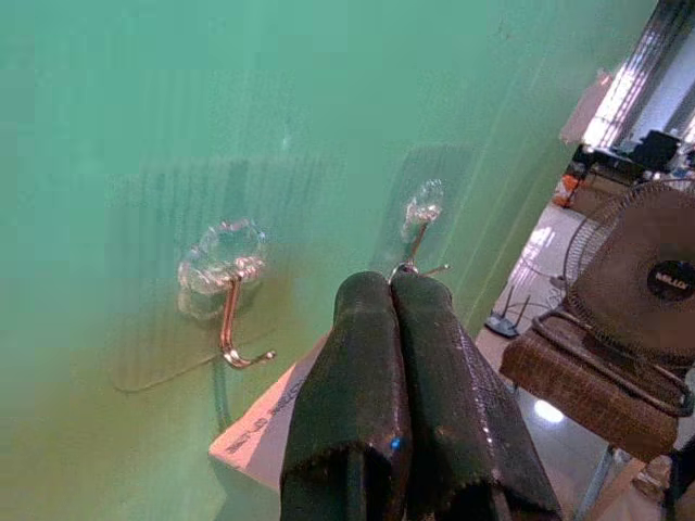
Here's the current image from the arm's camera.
sensor-to-metal hook @ (x=230, y=327) distance = 14.0 centimetres
viewer distance to the surface at (x=636, y=250) = 82.3 centimetres
depth of the surface at (x=143, y=452) = 14.1 centimetres
the surface at (x=653, y=268) range from camera = 80.7 centimetres
the surface at (x=386, y=102) / the metal hook @ (x=230, y=327) distance = 8.9 centimetres
the surface at (x=598, y=365) depth (from camera) = 79.2 centimetres
closest between the surface at (x=164, y=36) and the surface at (x=386, y=102) = the surface at (x=164, y=36)
the surface at (x=598, y=365) / the surface at (x=653, y=268) distance = 20.5 centimetres
